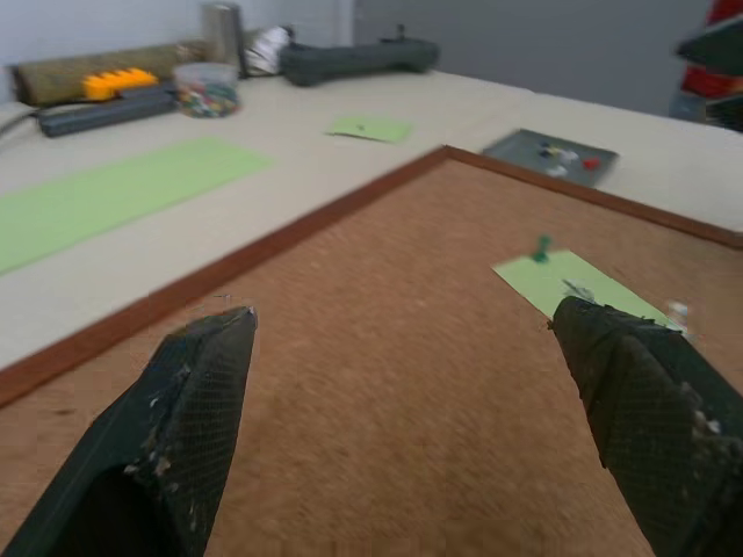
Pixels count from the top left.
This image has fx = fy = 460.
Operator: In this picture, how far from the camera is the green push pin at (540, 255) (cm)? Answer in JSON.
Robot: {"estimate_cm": 24.7}
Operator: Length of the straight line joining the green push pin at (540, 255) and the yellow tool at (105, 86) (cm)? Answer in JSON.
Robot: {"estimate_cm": 48.3}
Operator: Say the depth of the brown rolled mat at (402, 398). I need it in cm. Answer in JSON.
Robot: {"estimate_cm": 16.7}
